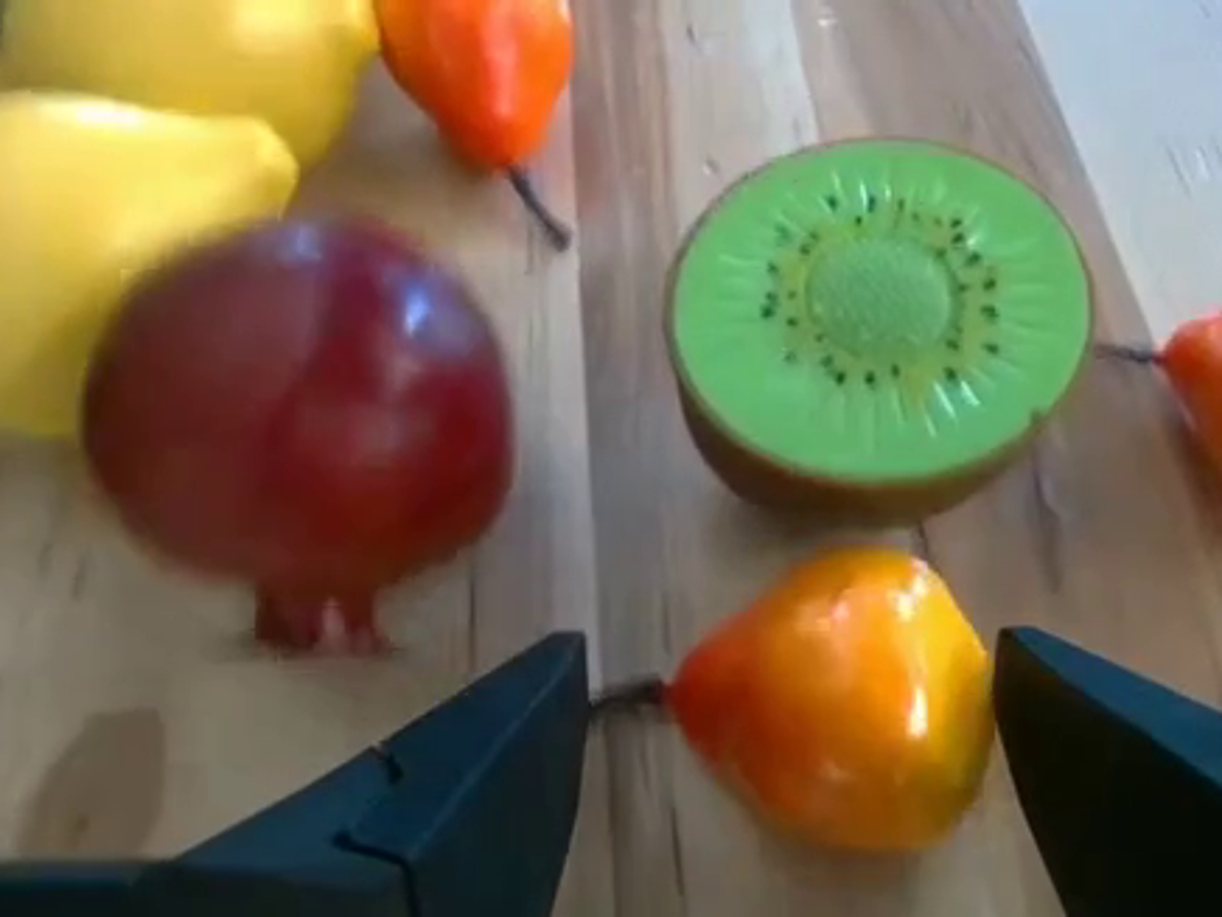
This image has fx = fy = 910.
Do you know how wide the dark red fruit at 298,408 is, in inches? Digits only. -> 1.8
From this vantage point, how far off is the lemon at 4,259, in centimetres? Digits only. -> 10.3
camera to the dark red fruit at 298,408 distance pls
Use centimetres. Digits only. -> 9.0
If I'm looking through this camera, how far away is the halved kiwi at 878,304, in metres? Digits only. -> 0.105
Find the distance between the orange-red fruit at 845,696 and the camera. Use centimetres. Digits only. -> 9.0
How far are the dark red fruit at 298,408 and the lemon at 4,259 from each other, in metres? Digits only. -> 0.046
